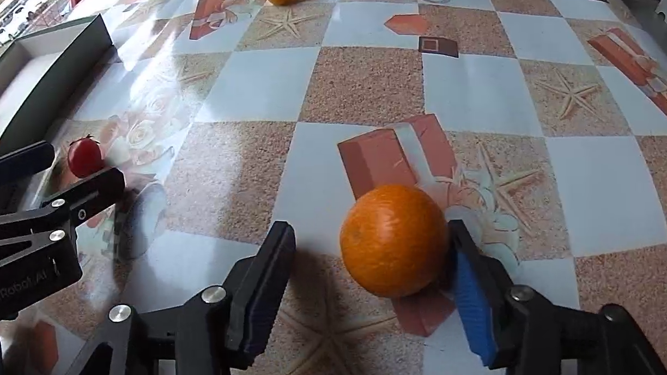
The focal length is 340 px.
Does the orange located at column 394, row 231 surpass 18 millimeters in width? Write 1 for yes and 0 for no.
1

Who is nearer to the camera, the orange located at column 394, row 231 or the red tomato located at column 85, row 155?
It's the orange.

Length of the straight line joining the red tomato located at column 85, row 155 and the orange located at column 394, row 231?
Just about 6.8 inches.

